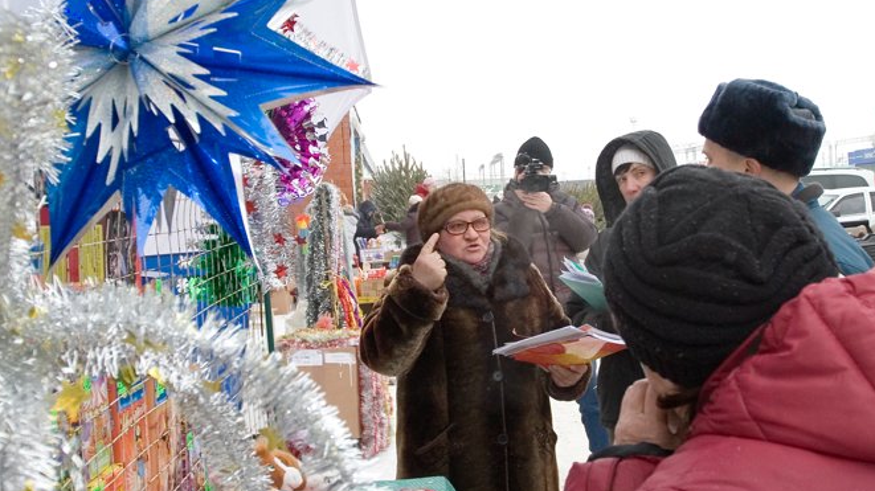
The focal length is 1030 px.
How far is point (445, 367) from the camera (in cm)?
328.0
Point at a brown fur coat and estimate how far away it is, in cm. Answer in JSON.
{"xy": [474, 396], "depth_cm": 328.9}
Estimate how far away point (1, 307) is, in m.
1.480
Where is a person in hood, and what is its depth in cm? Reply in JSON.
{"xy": [616, 193], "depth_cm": 359.9}
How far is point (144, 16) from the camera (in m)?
1.828
